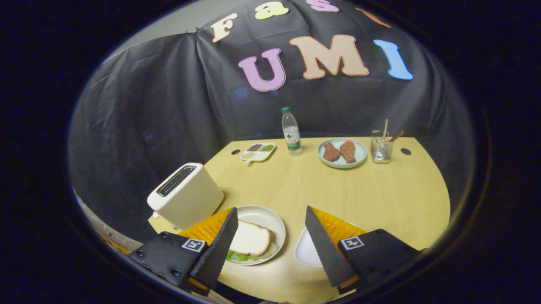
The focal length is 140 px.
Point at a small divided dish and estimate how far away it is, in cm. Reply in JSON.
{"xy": [258, 152], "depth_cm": 66.9}
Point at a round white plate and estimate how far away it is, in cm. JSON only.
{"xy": [270, 217], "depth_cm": 33.1}
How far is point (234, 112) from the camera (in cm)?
85.9
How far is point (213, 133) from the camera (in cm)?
90.0
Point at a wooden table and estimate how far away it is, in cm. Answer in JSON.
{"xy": [380, 198], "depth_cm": 30.2}
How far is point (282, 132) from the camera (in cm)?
83.7
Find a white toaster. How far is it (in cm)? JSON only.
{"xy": [185, 195], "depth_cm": 30.5}
